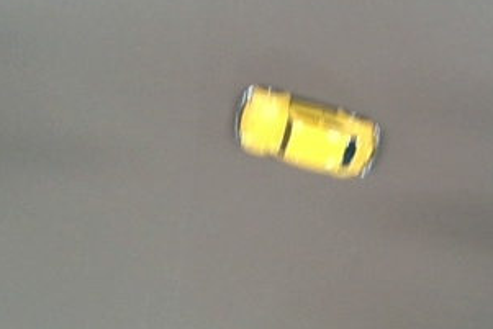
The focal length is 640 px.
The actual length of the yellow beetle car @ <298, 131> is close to 112 millimetres.
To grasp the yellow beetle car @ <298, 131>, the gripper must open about 52 millimetres.
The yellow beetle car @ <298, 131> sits 473 millimetres from the camera.
